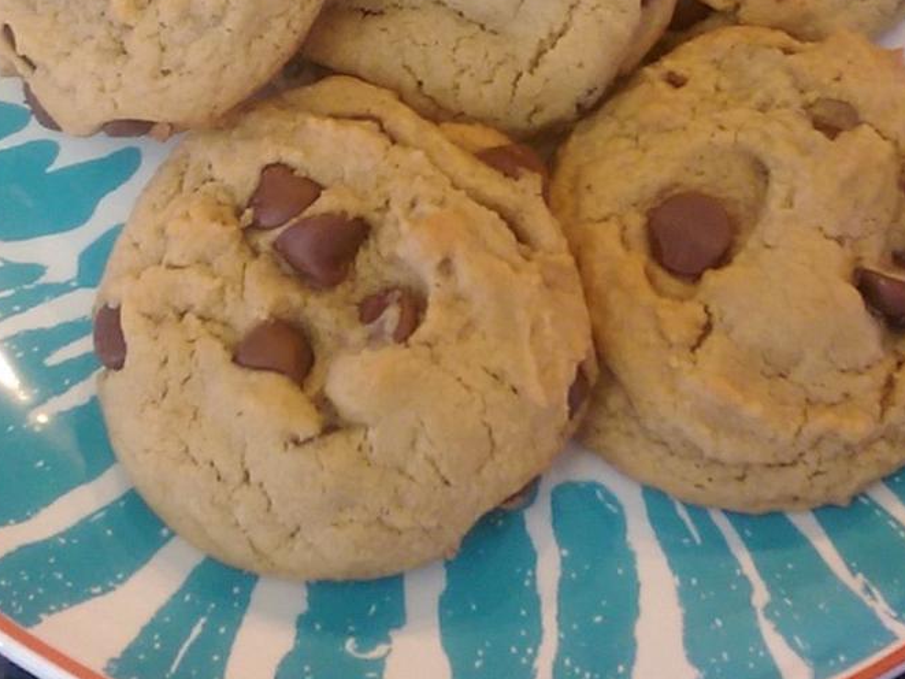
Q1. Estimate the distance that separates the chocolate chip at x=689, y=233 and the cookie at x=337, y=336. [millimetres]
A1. 53 mm

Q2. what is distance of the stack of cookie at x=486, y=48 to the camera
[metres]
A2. 0.299 m

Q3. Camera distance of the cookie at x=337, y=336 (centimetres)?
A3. 27.5 cm

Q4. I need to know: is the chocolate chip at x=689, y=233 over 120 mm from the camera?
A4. Yes

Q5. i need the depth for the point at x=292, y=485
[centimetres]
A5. 26.8 cm

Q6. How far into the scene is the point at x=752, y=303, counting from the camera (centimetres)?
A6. 28.1 cm

